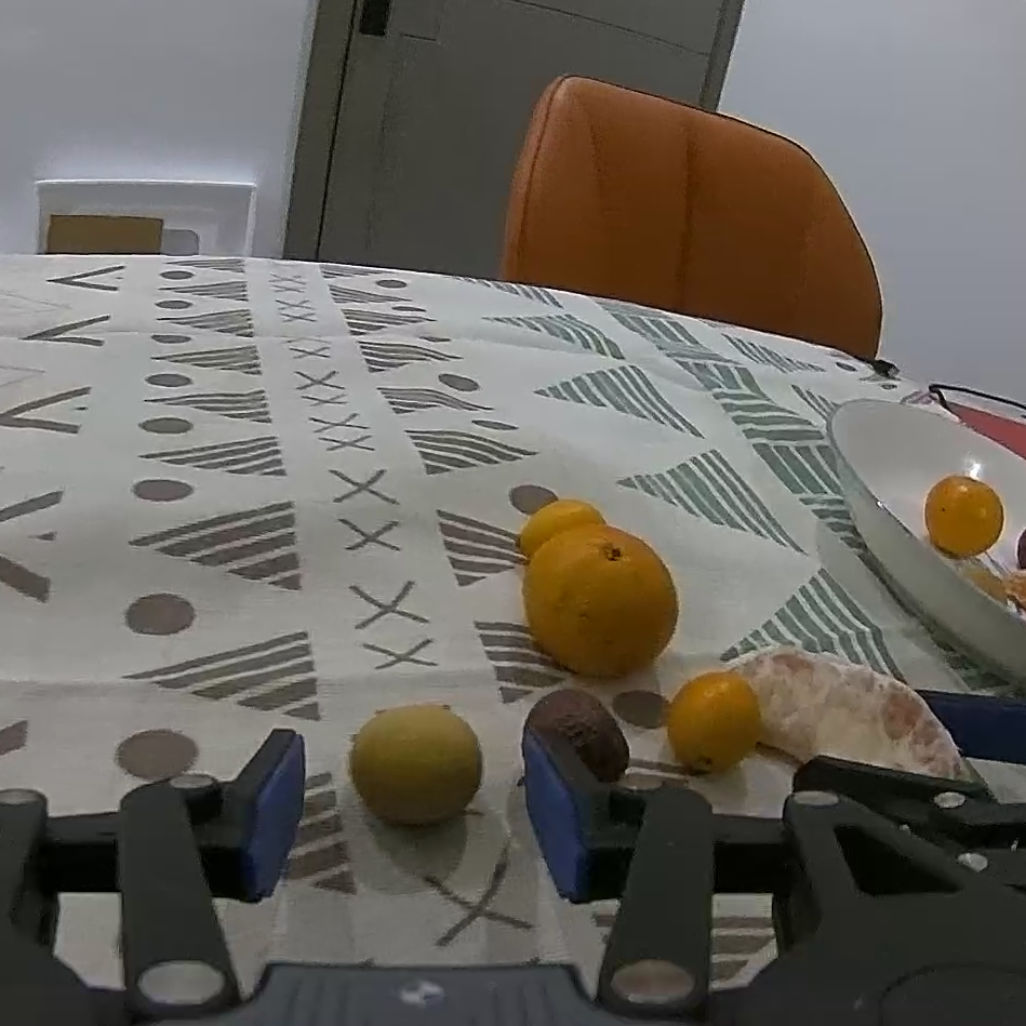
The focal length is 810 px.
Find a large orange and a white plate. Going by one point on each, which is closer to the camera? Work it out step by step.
Large orange: pixel (597, 593), depth ~ 20.5 cm
White plate: pixel (891, 452), depth ~ 34.2 cm
Comparison: 20.5 < 34.2
Closer: large orange
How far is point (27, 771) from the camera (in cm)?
15.9
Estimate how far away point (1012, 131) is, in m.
0.789
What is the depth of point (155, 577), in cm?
21.6
